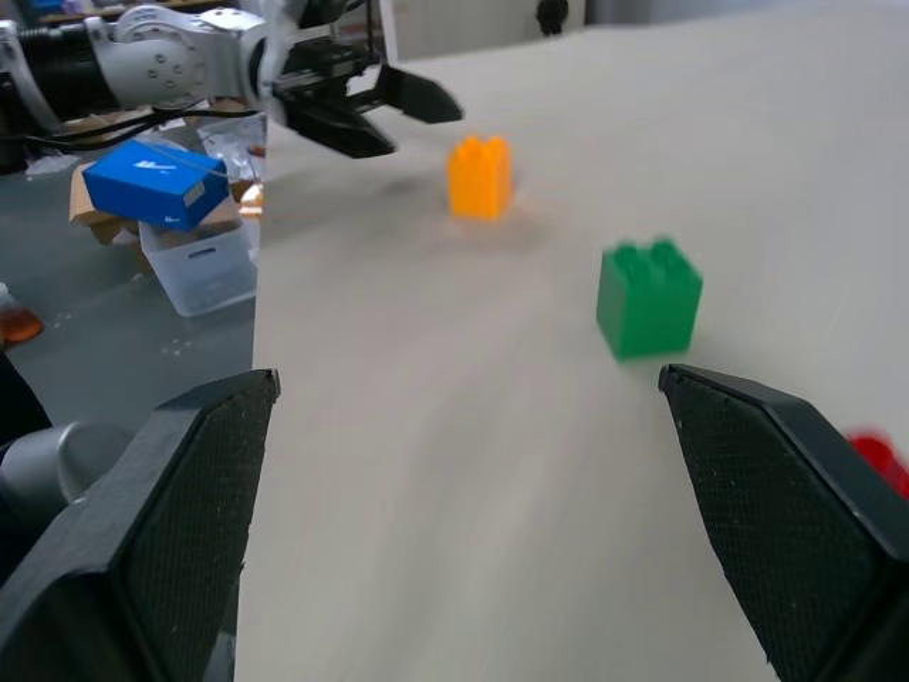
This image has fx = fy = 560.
[request] the green cube located at column 651, row 287, width
Use inches. Number only.
[reply] 1.7
[request] narrower than 0.65 inches, the orange-yellow cube located at column 480, row 191?
[reply] no
[request] Which one is less deep in the scene, the green cube located at column 651, row 287 or the orange-yellow cube located at column 480, row 191?
[reply] green cube
